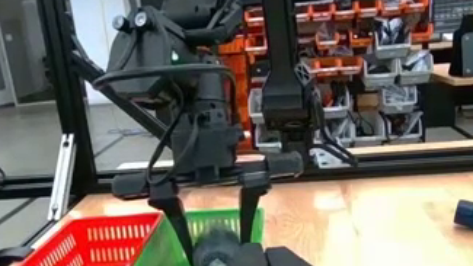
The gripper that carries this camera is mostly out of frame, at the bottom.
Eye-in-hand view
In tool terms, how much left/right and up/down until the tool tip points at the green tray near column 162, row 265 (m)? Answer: Slide 0.064 m to the left and 0.186 m down.
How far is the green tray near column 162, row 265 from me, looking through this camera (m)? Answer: 0.463 m, roughly.
